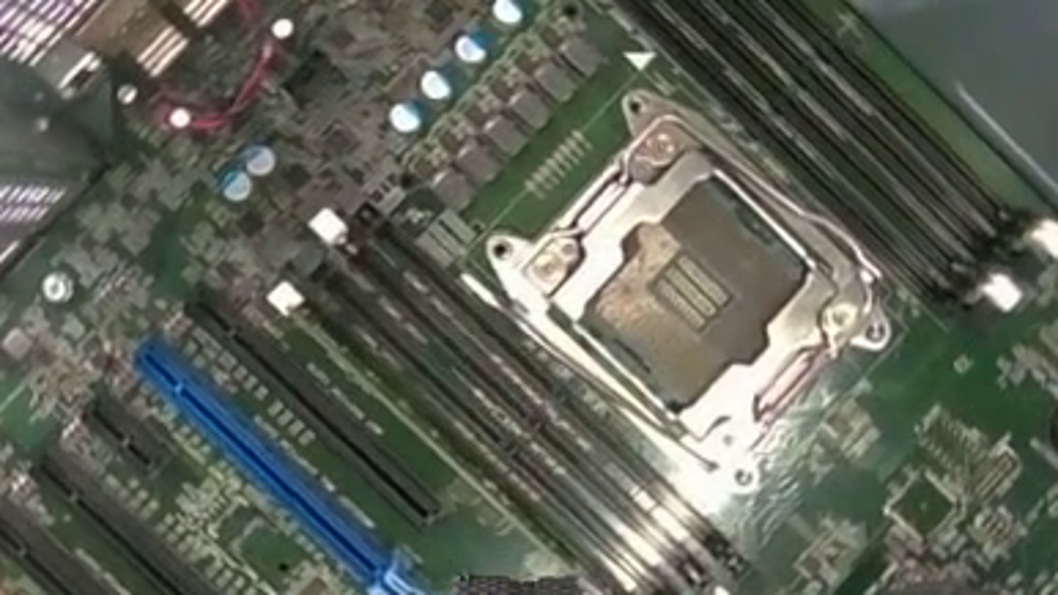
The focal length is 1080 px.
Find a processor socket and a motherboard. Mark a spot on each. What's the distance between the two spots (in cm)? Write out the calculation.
Processor socket: at (692, 286), depth ≈ 31.0 cm
Motherboard: at (587, 259), depth ≈ 30.5 cm
Offset across the image ≈ 3.2 cm
Depth offset = 31.0 - 30.5 = 0.5 cm
Straight-line distance = √(offset across the image² + depth offset²) = √(3.2² + 0.5²) = 3.2 cm
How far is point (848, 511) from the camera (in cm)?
31.4
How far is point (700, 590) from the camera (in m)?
0.304
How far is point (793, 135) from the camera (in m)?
0.315
